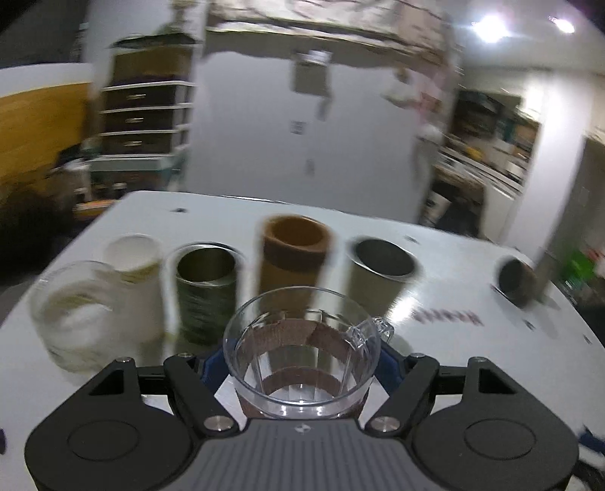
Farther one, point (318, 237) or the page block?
I can't find the page block in this picture.
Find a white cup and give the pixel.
(136, 280)
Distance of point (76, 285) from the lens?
The camera is 14.6 cm from point (76, 285).
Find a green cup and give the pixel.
(206, 295)
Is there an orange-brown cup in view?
Yes
